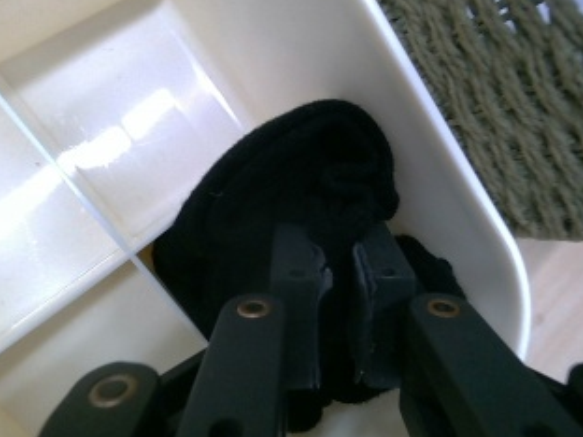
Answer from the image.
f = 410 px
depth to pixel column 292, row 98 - 11.0 centimeters.
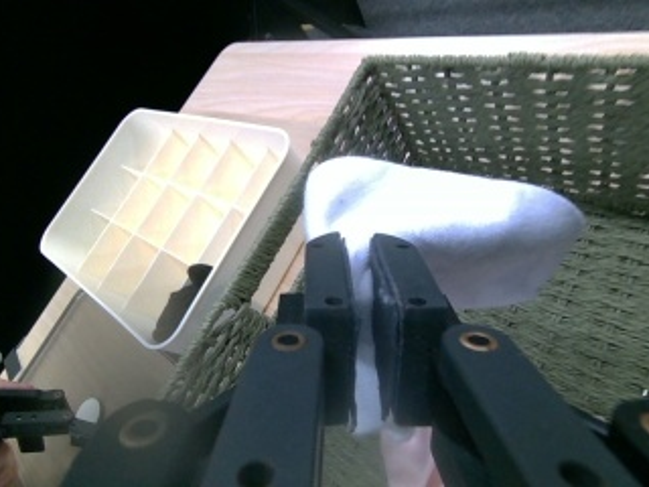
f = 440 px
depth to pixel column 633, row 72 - 19.2 centimeters.
